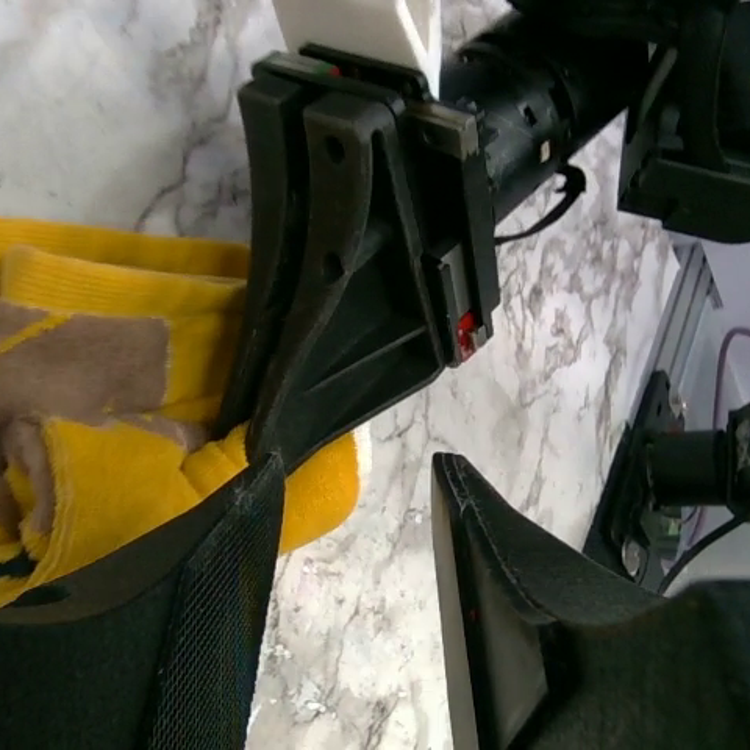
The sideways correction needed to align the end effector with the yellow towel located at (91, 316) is 0.08 m left.
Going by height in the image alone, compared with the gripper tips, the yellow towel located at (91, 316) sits higher.
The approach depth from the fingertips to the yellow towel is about 0.06 m.
